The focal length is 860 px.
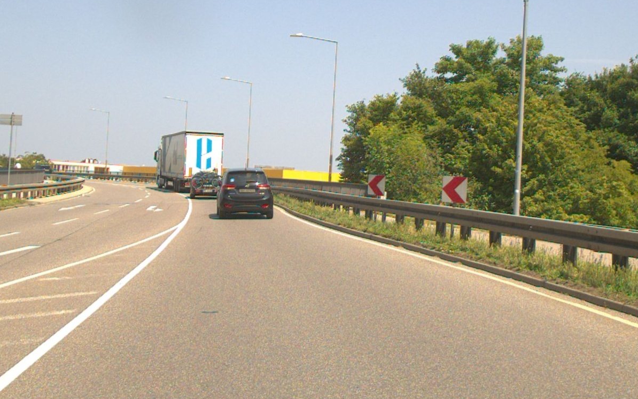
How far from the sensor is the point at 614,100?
42.3 meters

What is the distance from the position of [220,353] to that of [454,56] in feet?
142

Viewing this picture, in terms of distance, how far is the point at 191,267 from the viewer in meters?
13.8

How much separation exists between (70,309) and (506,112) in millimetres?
29170

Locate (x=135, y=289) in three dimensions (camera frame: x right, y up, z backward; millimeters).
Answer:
(-2359, -1103, -11105)

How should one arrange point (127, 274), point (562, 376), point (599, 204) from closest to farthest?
point (562, 376) → point (127, 274) → point (599, 204)

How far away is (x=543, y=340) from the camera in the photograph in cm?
805

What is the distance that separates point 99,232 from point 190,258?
7.02m

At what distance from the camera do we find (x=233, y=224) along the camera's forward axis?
25.4m

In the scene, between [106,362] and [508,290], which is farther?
[508,290]

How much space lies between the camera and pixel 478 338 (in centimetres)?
812

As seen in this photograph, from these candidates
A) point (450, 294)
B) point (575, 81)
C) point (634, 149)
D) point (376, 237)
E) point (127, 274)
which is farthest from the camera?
point (575, 81)

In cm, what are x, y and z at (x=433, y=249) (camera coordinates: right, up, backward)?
(215, -89, -1621)

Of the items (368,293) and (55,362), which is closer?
(55,362)

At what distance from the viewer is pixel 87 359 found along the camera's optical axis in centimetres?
698

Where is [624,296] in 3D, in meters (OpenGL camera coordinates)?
(3.52, -1.05, -10.04)

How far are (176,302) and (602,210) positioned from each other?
26.4 meters

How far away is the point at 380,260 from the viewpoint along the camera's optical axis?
49.4 ft

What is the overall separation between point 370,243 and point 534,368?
39.2 feet

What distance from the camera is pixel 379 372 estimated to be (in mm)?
6748

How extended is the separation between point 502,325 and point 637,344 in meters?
1.38

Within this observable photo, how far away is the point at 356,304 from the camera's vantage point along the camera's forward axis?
33.2ft

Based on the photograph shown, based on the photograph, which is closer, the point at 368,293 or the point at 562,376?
the point at 562,376
